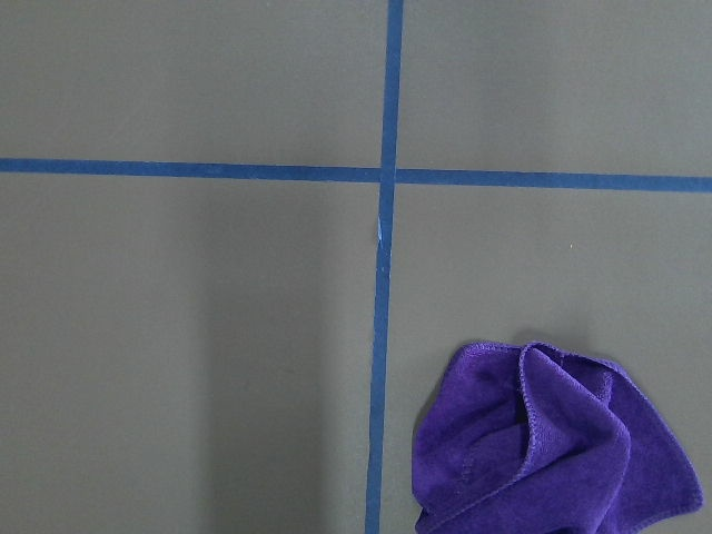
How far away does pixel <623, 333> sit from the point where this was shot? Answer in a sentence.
In camera coordinates, pixel <623, 333> has a depth of 34.7 cm.
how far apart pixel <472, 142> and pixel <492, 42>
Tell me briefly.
Straight-line distance, pixel <472, 142> to pixel <492, 42>: 6.7 cm.
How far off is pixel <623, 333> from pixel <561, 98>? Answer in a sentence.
The 3D distance between pixel <561, 98> and pixel <623, 333> comes to 16.3 cm.
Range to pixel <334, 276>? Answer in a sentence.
Pixel <334, 276> lies at roughly 35.8 cm from the camera.
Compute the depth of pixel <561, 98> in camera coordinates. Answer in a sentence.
Pixel <561, 98> lies at roughly 34.1 cm from the camera.
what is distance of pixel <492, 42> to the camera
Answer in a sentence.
Measured from the camera, pixel <492, 42> is 34.3 cm away.
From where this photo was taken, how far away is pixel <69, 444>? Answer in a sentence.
Seen from the camera, pixel <69, 444> lies at a depth of 37.9 cm.
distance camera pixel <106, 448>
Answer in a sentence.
From where the picture was taken, pixel <106, 448> is about 37.7 cm away.
